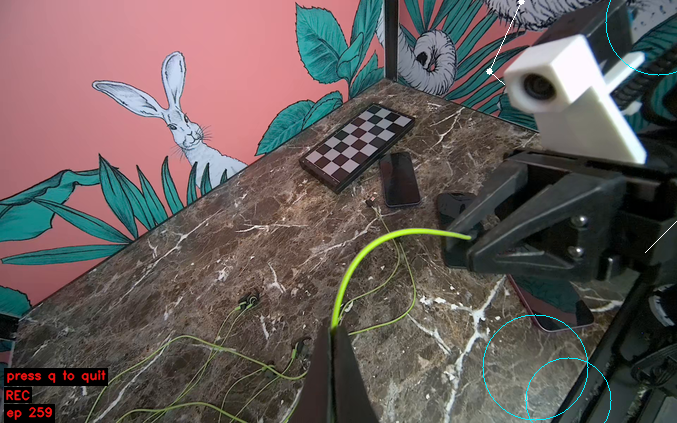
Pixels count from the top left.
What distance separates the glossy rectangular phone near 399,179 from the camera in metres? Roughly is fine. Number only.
0.52
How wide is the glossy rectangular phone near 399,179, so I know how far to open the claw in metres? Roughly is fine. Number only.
0.07
